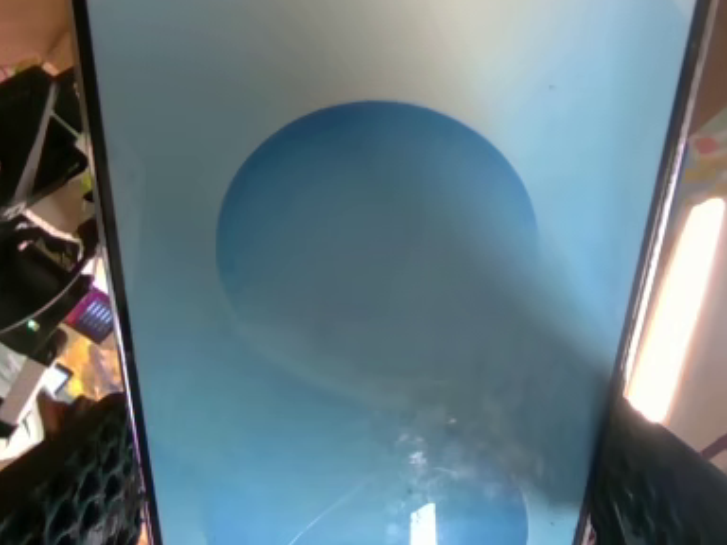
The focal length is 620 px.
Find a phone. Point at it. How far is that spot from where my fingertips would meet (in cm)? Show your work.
Where the fingertips would meet: at (362, 425), depth: about 9.5 cm
Phone: at (390, 44), depth: about 6.8 cm
Ahead = object depth - fingertip depth = 6.8 - 9.5 = -2.7 cm
Right of the fingertips: about 0.3 cm
Down from the fingertips: about -5.2 cm
Straight-line distance = sqrt(ahead^2 + right^2 + down^2) = sqrt((-2.7)^2 + 0.3^2 + (-5.2)^2) = 5.9 cm
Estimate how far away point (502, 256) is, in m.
0.08
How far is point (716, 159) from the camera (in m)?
2.51
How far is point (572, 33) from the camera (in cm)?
6.8
